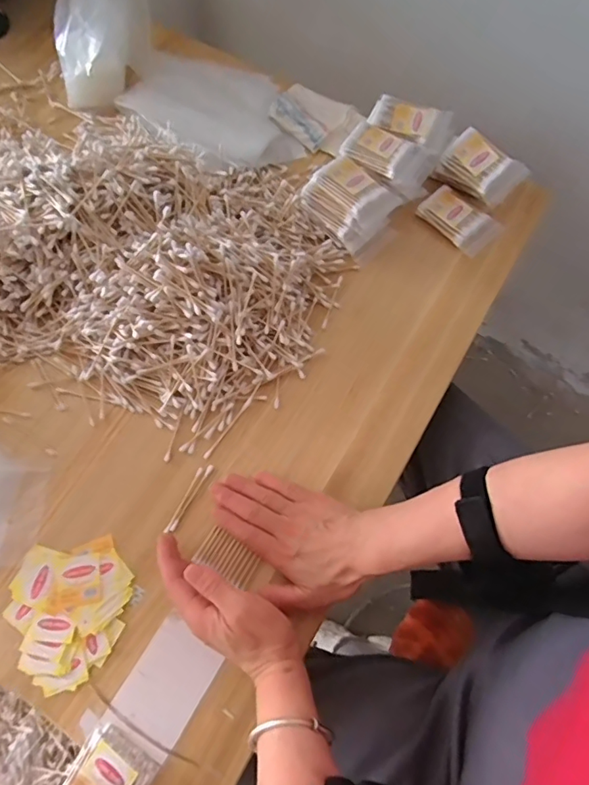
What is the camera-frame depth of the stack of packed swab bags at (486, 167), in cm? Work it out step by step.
Edges: (446, 147), (509, 194)
Real span across the line of sight: about 8.8 cm
Span in the image = sqrt((509 - 446)^2 + (194 - 147)^2) = 79 px
Focal length: about 500 px
Distance from the camera = focal length * real span / span in the image = 500 * 8.8 / 79 = 55.7 cm
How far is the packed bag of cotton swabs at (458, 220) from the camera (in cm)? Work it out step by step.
Edges: (428, 196), (488, 244)
Real span across the line of sight: about 8.8 cm
Span in the image = sqrt((488 - 428)^2 + (244 - 196)^2) = 77 px
Distance from the camera = focal length * real span / span in the image = 500 * 8.8 / 77 = 57.1 cm
